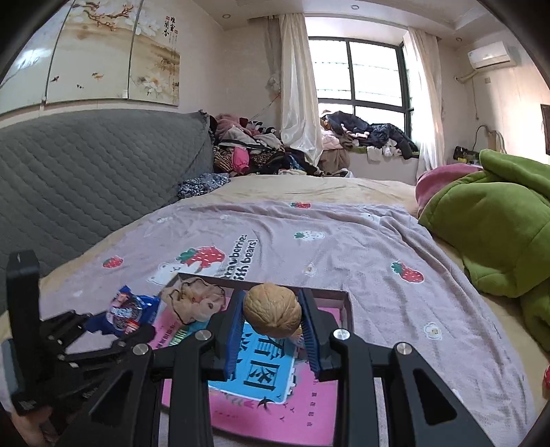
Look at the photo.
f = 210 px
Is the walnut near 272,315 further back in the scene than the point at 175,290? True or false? false
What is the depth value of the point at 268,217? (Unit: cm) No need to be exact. roughly 66 cm
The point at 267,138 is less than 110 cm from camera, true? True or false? false
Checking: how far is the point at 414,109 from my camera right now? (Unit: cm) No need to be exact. roughly 215 cm
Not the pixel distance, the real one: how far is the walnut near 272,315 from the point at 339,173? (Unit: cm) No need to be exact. roughly 223 cm
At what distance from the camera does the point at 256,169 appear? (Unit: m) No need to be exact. roughly 1.69 m
